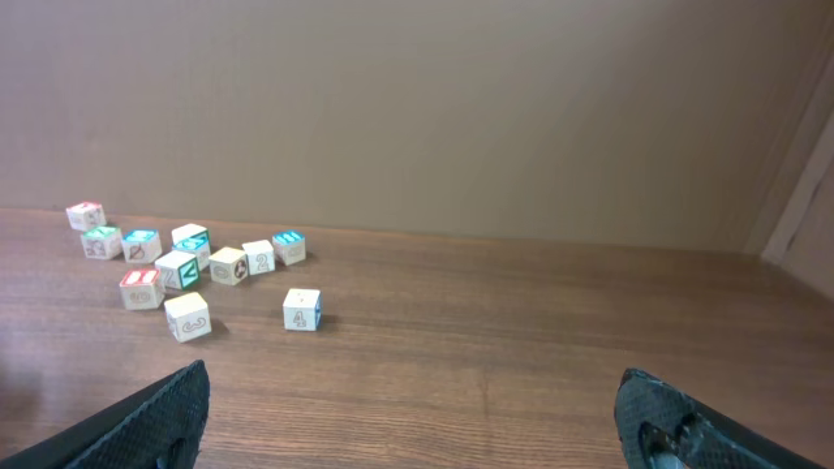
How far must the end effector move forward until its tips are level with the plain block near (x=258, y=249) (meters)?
0.371 meters.
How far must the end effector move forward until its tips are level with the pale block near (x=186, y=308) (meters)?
0.247 meters.
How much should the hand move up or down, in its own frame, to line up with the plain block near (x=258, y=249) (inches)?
Down by 6.0 inches.
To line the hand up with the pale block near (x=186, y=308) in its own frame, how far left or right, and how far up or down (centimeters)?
Left by 20.8 centimeters and down by 15.0 centimeters.
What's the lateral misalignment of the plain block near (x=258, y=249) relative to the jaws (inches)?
Left by 7.3 inches.
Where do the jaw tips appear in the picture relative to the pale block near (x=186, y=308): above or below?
Below.
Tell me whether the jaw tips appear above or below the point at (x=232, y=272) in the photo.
Below.
